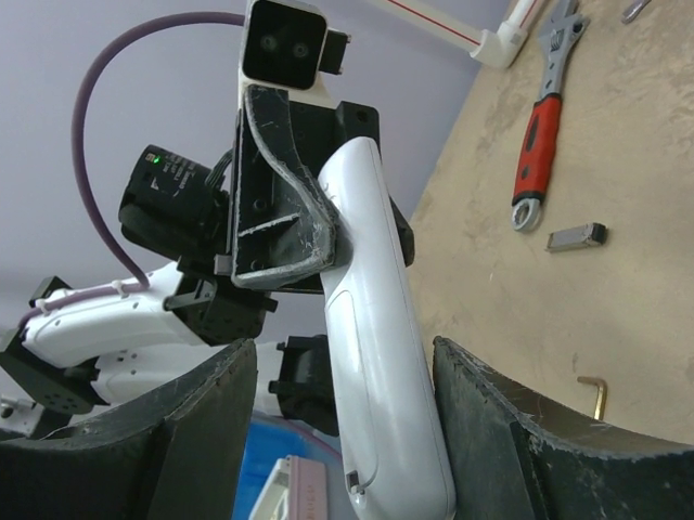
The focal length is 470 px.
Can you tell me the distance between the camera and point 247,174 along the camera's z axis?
22.8 centimetres

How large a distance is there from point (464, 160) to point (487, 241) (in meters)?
0.166

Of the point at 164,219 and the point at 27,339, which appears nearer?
the point at 164,219

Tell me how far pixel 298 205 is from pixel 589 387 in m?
0.227

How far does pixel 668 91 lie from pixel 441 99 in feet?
1.315

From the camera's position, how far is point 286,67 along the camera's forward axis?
0.860 feet

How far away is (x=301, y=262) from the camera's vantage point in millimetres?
176

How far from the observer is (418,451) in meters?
0.124

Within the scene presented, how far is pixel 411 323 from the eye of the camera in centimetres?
14.5

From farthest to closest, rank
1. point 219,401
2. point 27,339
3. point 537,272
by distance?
1. point 27,339
2. point 537,272
3. point 219,401

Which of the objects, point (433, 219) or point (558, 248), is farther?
point (433, 219)

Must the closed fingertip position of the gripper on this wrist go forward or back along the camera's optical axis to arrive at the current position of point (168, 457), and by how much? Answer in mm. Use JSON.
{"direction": "back", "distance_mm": 75}

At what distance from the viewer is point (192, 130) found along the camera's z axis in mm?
672

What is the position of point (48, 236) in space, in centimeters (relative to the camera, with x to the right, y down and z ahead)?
(-44.6, -3.5, 69.9)

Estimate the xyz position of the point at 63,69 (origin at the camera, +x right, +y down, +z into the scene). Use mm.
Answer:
(-380, -255, 628)

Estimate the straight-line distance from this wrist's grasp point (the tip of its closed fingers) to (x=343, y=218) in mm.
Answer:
48

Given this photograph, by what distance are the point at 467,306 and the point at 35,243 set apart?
0.636 metres

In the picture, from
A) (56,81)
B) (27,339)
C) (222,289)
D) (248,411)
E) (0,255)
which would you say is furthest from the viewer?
(0,255)

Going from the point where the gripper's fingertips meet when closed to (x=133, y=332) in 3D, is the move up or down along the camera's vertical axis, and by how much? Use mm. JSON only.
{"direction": "down", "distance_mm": 34}

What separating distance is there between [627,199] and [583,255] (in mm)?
47

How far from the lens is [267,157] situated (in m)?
0.206

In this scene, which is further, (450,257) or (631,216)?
(450,257)

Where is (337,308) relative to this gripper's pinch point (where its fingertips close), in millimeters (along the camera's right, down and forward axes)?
(-2, -12, 10)

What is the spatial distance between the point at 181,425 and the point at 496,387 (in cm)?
6.2

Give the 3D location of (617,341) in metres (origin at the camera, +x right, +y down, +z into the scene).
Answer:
(0.167, 0.051, 0.287)

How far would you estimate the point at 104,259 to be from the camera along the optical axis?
0.716m

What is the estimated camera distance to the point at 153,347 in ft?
1.580
